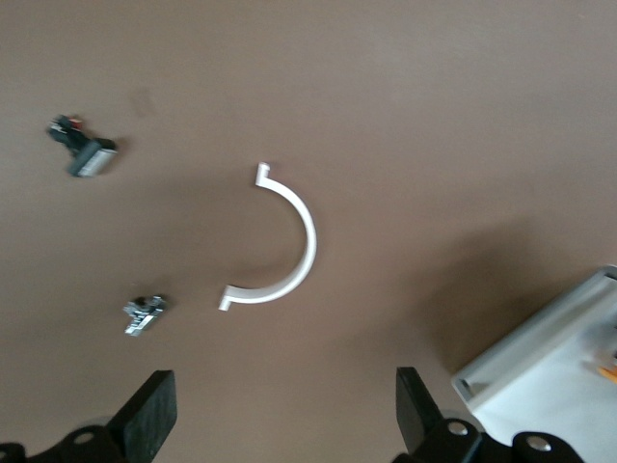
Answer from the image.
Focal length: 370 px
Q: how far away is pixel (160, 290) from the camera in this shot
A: 48 cm.
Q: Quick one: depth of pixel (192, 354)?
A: 51 cm.
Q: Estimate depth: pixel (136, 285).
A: 48 cm.
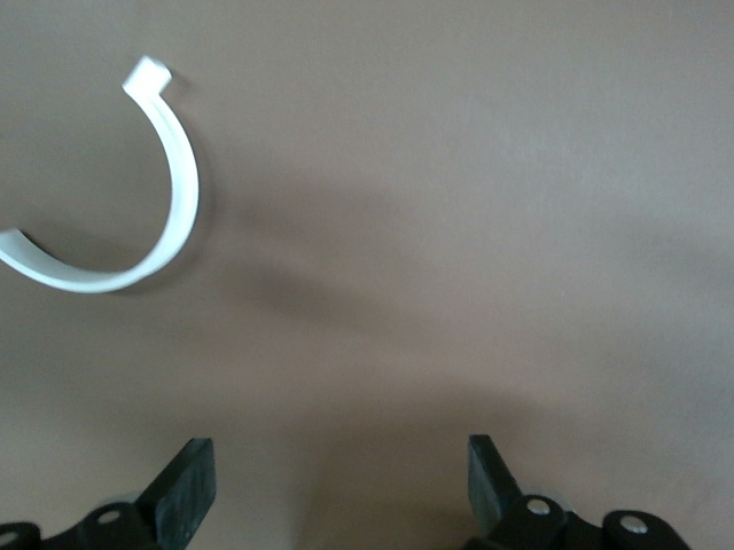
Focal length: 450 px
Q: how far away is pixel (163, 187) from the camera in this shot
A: 31 cm.
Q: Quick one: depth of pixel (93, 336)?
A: 35 cm.
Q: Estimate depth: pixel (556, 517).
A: 10 cm.
